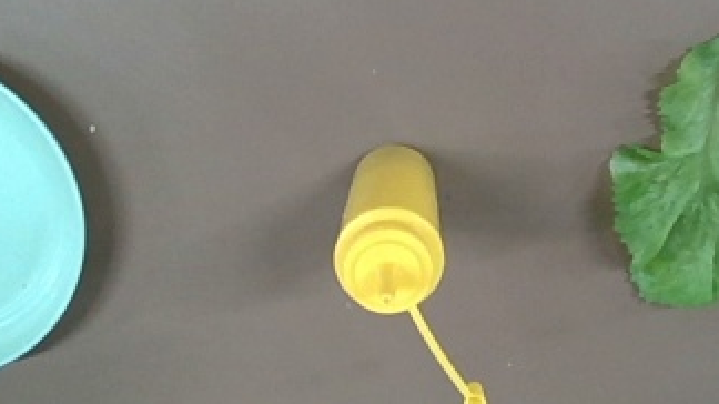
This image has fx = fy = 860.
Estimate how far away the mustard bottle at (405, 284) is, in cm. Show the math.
Real span: about 3.9 cm
Endpoints: (351, 297), (442, 276)
Span in pixels = sqrt((442 - 351)^2 + (297 - 276)^2) = 93 px
Depth = focal length * real span / span in pixels = 860 * 3.9 / 93 = 36.1 cm
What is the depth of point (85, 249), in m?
0.486
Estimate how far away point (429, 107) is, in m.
0.492
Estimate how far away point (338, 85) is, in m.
0.488
